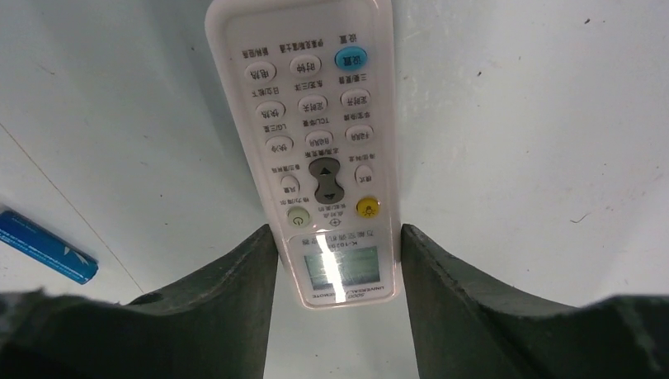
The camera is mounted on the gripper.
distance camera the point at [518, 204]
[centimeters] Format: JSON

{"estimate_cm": 16.1}

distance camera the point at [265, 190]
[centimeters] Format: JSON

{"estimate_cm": 11.9}

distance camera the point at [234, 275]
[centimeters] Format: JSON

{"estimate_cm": 8.9}

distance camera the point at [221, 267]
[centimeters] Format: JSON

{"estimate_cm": 9.5}

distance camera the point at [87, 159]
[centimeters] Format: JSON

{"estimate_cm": 13.6}

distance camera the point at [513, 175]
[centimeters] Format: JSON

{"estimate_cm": 15.1}

